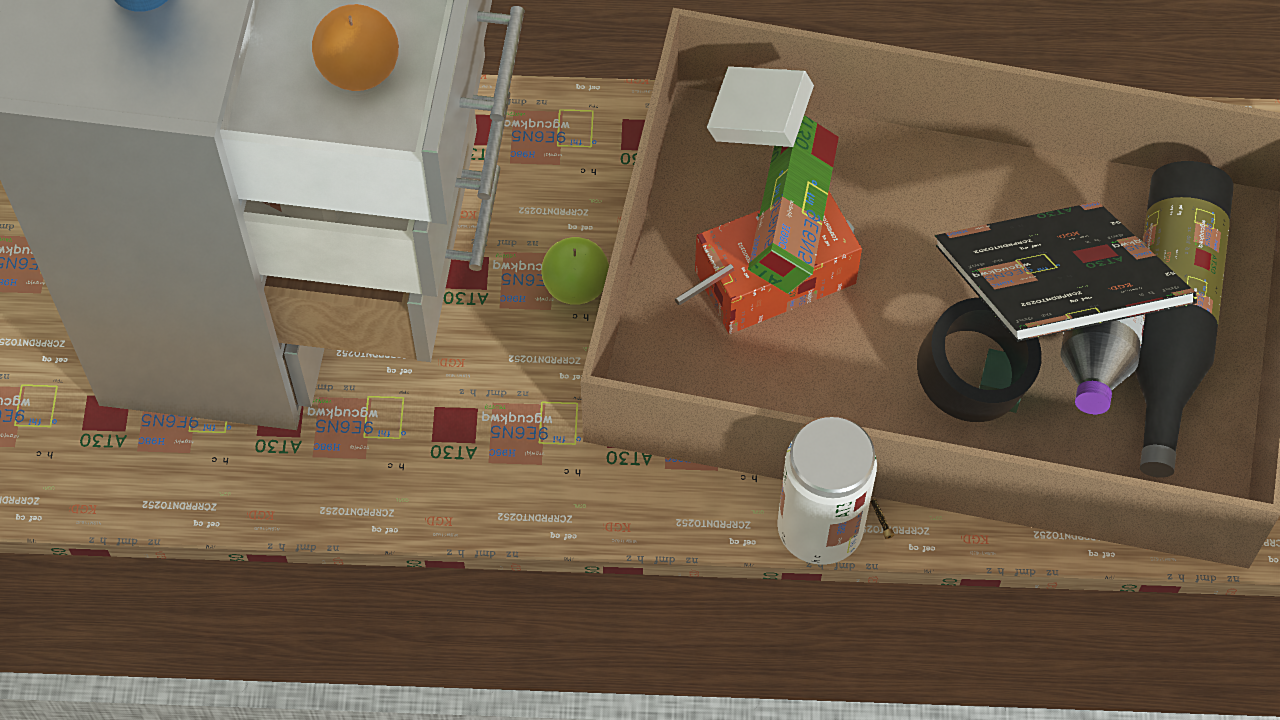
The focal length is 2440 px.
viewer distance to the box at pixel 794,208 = 2.18 m.
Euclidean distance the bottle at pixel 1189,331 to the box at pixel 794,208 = 0.37 m.
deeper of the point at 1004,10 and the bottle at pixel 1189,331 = The point at 1004,10.
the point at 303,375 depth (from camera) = 2.15 m.
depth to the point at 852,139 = 2.35 m.
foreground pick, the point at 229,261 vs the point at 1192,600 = The point at 229,261.
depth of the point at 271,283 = 2.12 m.
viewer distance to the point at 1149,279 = 2.05 m.
